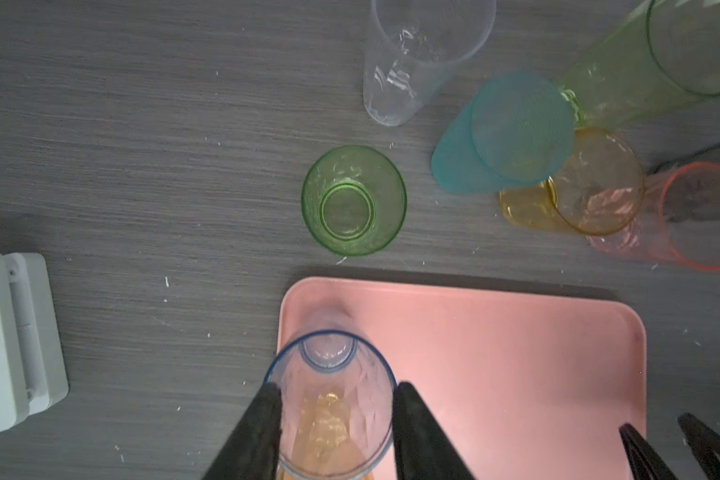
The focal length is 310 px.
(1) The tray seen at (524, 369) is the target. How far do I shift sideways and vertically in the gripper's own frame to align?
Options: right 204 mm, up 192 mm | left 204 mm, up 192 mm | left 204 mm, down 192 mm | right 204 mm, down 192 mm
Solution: right 204 mm, down 192 mm
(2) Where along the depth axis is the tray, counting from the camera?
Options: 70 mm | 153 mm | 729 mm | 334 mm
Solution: 334 mm
